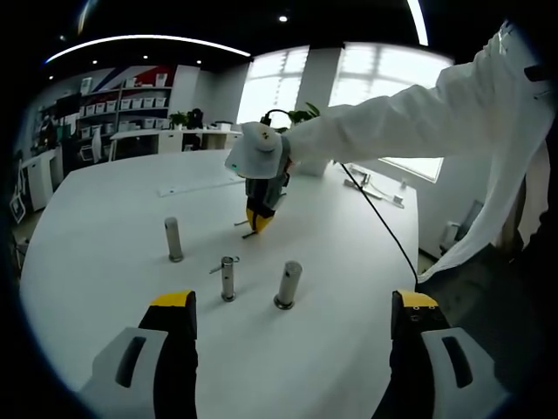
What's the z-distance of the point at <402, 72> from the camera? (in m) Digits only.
1.60
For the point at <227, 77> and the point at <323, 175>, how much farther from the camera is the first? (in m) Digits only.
2.83
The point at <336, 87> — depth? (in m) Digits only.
2.27
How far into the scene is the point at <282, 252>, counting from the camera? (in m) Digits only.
0.31
